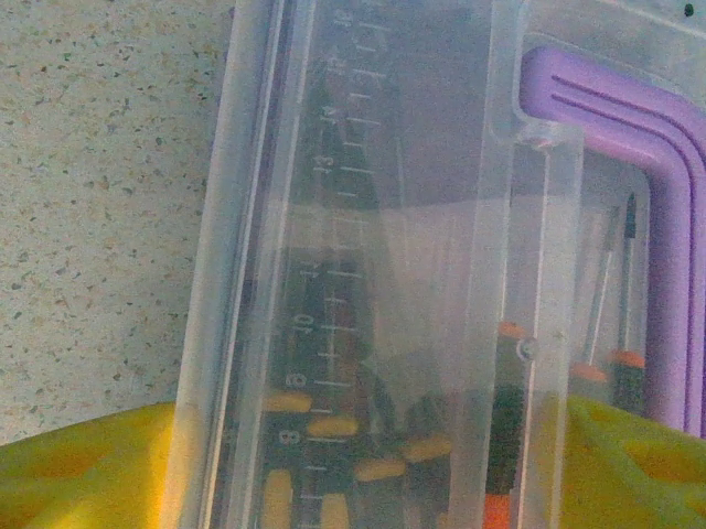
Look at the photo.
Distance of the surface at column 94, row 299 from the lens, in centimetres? 17.3 centimetres
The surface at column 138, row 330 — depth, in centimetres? 17.8 centimetres
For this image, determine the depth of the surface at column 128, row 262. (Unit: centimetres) 17.8 centimetres
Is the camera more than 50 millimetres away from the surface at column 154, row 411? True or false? True
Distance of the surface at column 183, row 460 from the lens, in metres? 0.083 metres
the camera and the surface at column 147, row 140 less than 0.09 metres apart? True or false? False
